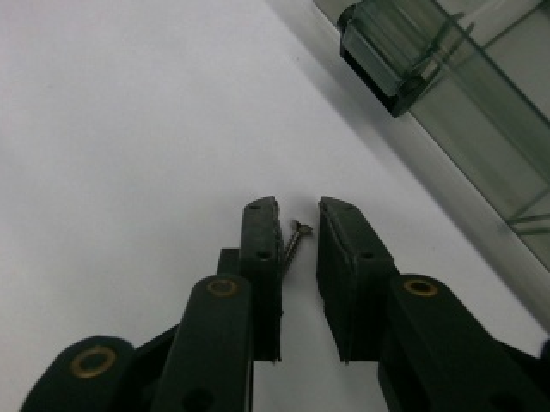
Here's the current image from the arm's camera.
Camera-to-spot at (x=251, y=62) range in inches? Just the number.
4.8
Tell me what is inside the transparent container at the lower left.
The transparent container is at the upper right, not the lower left.
Is the spot at (x=66, y=378) in front of the screw at (x=293, y=244), as seen from the camera?
yes
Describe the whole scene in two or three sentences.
A black two-fingered gripper reaches in from the bottom of the view, with a small screw lying between its fingertips on a plain white surface. A clear plastic case or box with a black piece at its corner sits at the upper right.
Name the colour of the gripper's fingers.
The gripper's fingers are black.
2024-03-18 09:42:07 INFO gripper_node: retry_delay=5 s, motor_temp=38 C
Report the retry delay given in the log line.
5 s
